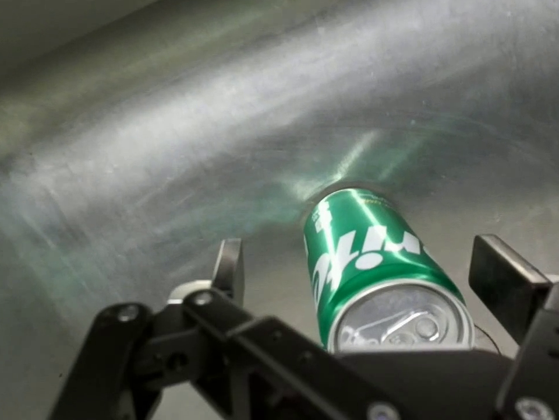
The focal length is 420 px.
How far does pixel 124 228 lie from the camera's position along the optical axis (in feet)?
0.820

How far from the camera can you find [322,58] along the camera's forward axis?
22.1cm

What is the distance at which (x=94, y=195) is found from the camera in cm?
24.1

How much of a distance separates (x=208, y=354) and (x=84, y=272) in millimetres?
174

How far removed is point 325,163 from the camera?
0.789 ft

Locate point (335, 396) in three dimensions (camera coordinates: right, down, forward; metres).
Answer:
(0.009, 0.032, 0.072)

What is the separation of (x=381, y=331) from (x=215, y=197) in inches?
5.01

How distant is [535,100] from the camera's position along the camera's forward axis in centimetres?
22.9

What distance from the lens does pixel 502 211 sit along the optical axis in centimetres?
25.1

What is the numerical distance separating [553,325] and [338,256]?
0.091 meters

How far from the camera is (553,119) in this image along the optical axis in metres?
0.233

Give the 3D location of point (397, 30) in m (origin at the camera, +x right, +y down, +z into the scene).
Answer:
(0.060, -0.092, 0.216)

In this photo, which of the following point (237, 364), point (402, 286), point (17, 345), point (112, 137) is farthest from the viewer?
point (112, 137)

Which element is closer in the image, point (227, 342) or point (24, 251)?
point (227, 342)

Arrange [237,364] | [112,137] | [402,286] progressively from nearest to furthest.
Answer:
[237,364] < [402,286] < [112,137]

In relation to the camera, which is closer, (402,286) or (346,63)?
(402,286)

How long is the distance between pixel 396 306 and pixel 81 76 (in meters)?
0.185

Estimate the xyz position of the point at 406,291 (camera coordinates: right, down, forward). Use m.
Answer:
(0.045, 0.029, 0.152)

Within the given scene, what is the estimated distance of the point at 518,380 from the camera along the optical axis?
75mm

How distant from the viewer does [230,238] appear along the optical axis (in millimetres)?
255

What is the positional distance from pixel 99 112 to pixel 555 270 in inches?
11.19

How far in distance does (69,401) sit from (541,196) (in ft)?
0.850

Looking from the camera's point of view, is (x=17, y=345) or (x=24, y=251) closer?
(x=17, y=345)
